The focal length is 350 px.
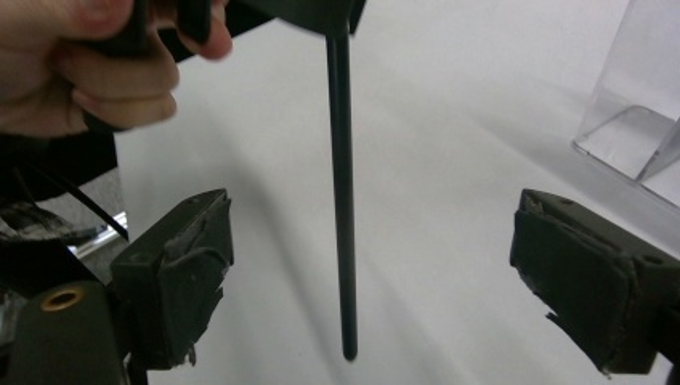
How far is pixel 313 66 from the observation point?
0.343 meters

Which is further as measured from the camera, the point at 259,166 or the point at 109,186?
the point at 109,186

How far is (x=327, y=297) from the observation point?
198 millimetres

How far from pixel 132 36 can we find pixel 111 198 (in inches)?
53.18

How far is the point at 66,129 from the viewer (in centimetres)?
16.6

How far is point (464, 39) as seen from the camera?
0.315 meters

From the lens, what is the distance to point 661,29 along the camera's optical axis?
14.5 centimetres

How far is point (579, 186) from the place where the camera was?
8.02 inches

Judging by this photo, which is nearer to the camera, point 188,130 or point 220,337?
point 220,337

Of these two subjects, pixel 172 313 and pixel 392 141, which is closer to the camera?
pixel 172 313

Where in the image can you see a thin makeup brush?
(340, 185)

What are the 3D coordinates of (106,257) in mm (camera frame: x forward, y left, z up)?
(1142, 767, -212)

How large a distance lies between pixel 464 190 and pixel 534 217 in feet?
0.459

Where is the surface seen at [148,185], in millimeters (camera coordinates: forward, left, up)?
(292, 160, 7)

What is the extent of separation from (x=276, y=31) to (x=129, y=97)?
0.981ft

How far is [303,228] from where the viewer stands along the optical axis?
231 mm

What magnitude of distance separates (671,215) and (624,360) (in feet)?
0.558

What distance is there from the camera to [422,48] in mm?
321
